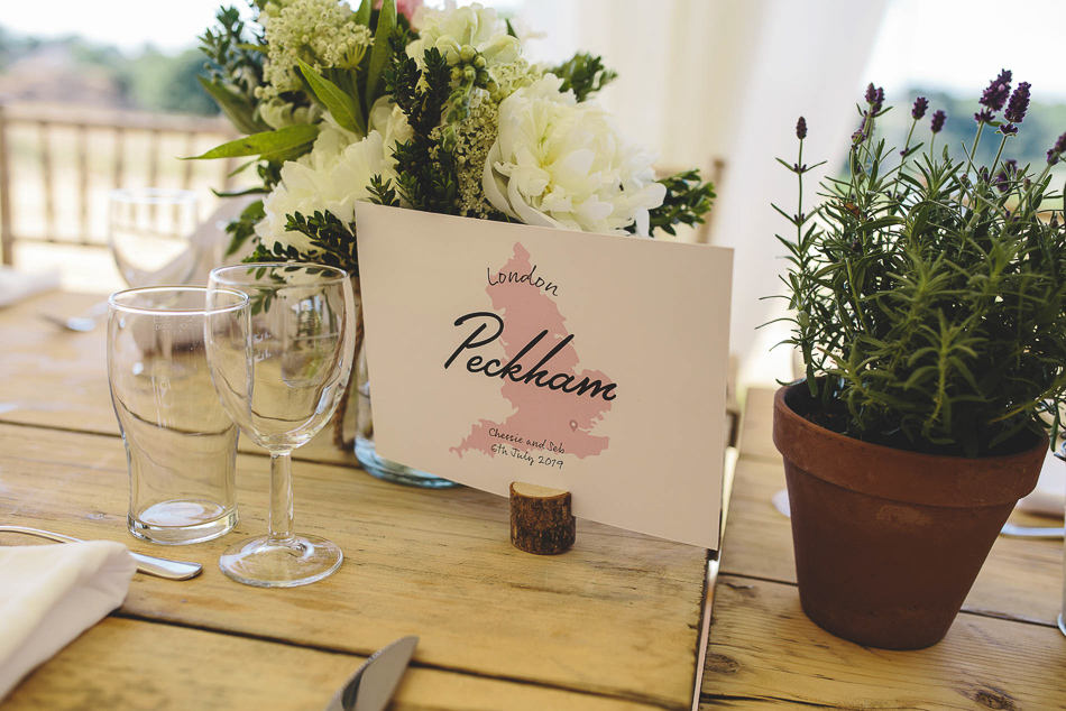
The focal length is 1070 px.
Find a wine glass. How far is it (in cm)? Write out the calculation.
Pixel: (281, 396)
Endpoints: (278, 587), (283, 264)
Size in pixels = sqrt((283 - 278)^2 + (587 - 264)^2) = 323 px
Real size ≈ 16.0 cm
Distance from the camera = focal length * real size / size in pixels = 1070 * 16.0 / 323 = 53.0 cm
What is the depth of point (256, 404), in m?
0.525
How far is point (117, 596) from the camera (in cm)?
49.6
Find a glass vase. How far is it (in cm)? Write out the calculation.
Pixel: (367, 433)
Endpoints: (354, 280), (407, 485)
Size in pixels = sqrt((407 - 354)^2 + (485 - 280)^2) = 212 px
Real size ≈ 13.2 cm
Distance from the camera = focal length * real size / size in pixels = 1070 * 13.2 / 212 = 66.6 cm
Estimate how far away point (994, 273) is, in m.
0.463
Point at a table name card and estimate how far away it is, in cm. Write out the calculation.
Pixel: (551, 362)
Endpoints: (363, 278), (723, 440)
Size in pixels = sqrt((723 - 363)^2 + (440 - 278)^2) = 395 px
Real size ≈ 21.0 cm
Distance from the camera = focal length * real size / size in pixels = 1070 * 21.0 / 395 = 56.9 cm
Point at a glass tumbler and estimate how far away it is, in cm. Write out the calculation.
Pixel: (173, 414)
Endpoints: (155, 288), (189, 542)
Size in pixels = sqrt((189 - 155)^2 + (542 - 288)^2) = 256 px
Real size ≈ 13.5 cm
Distance from the camera = focal length * real size / size in pixels = 1070 * 13.5 / 256 = 56.4 cm
